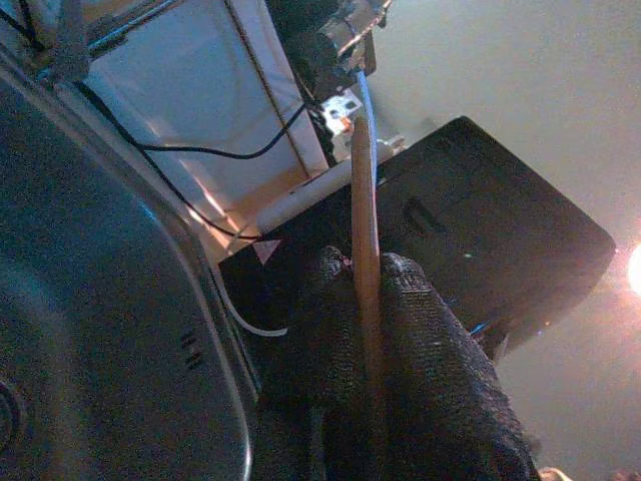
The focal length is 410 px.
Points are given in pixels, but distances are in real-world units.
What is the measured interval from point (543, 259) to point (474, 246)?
0.079 m

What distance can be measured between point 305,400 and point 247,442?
0.348 metres

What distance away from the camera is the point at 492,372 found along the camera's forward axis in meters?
0.065

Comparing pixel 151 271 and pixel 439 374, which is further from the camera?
pixel 151 271

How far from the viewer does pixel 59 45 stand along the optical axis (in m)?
0.356

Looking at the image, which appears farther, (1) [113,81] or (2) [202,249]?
(2) [202,249]

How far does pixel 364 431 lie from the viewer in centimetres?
6.1

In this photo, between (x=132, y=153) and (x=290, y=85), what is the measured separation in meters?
0.213

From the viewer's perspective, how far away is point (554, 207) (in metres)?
0.501

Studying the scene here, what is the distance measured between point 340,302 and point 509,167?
537mm

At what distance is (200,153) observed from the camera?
56.8 cm

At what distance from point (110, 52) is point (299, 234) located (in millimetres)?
297

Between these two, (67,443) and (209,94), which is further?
(209,94)

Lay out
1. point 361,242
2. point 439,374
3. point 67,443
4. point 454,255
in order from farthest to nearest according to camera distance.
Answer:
1. point 454,255
2. point 67,443
3. point 361,242
4. point 439,374

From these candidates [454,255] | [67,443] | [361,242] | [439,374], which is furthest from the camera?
[454,255]

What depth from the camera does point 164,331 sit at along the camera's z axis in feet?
1.454

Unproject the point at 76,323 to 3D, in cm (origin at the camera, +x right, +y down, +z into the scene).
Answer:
(-27.2, 9.2, 45.0)

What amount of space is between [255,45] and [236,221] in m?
0.280

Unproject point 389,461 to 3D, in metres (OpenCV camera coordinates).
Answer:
(0.010, 0.034, 0.062)

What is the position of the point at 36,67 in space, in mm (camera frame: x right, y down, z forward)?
(-250, -151, 356)

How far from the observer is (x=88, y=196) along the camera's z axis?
0.418 meters

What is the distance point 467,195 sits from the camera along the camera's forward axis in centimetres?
53.8

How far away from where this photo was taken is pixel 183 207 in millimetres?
561
